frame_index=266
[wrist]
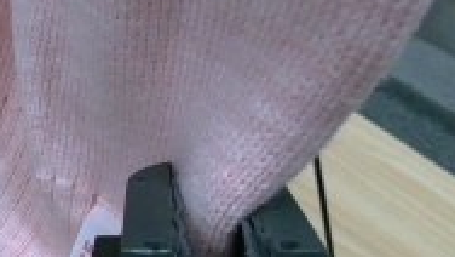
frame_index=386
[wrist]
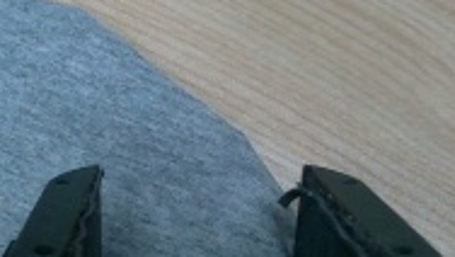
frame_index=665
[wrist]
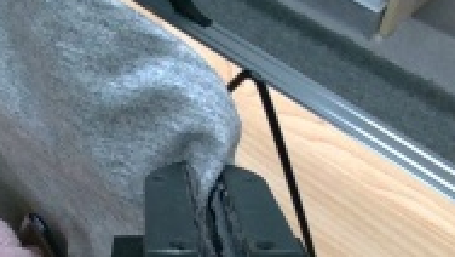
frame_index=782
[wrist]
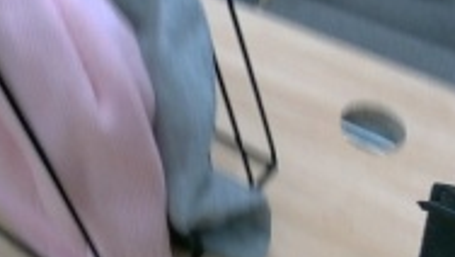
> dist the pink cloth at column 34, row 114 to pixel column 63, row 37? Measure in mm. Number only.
37
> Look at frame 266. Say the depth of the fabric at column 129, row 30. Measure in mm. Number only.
98
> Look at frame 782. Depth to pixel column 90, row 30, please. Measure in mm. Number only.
197
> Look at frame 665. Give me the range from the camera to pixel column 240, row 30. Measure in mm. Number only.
1464
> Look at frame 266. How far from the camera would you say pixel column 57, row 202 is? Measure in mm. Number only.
150
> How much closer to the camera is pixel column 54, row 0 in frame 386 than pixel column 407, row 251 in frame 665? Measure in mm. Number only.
226
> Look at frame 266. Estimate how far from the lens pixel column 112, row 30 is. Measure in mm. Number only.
100
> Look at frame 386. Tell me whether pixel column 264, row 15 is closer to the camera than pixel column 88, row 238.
no
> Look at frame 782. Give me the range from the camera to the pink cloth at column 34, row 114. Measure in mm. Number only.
207
